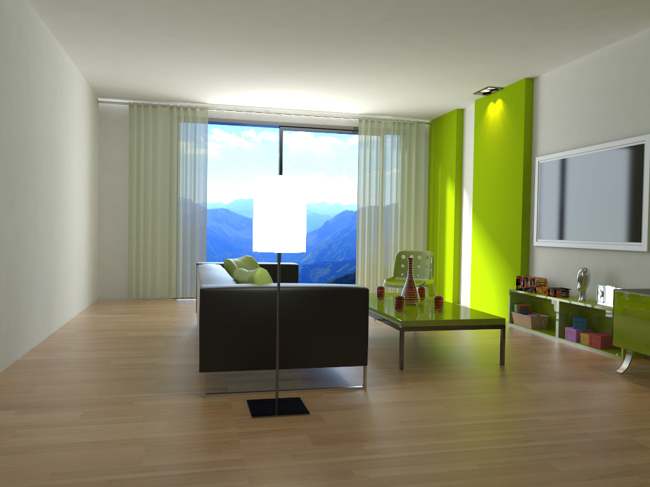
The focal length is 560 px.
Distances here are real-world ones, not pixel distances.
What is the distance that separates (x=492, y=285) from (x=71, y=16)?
5.08 m

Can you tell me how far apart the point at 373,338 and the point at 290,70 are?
292cm

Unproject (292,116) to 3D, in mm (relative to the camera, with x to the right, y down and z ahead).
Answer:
(-454, -1801, 7966)

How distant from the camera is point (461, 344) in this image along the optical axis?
4.88m

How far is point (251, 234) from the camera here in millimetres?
14058

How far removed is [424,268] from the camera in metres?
6.30

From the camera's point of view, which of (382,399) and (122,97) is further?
(122,97)

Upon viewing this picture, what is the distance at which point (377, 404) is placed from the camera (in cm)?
314

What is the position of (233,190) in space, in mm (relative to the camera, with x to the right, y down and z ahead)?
(-2252, -1310, 13914)

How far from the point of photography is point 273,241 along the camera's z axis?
2890 millimetres

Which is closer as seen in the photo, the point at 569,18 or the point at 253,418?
the point at 253,418

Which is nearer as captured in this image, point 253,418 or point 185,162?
point 253,418

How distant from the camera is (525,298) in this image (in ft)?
19.6

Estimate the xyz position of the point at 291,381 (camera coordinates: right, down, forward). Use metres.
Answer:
(-0.22, 0.88, 3.58)

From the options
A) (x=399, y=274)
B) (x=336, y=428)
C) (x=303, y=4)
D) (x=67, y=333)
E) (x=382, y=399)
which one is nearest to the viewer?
(x=336, y=428)

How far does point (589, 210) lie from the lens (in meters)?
5.13

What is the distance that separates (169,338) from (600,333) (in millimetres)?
3681

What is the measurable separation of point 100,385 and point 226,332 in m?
0.89

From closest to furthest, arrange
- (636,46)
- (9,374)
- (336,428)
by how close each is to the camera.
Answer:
(336,428) → (9,374) → (636,46)

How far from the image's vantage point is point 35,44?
4.40m

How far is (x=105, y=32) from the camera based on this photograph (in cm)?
484

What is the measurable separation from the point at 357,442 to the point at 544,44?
3990 millimetres

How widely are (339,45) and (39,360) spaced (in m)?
3.57
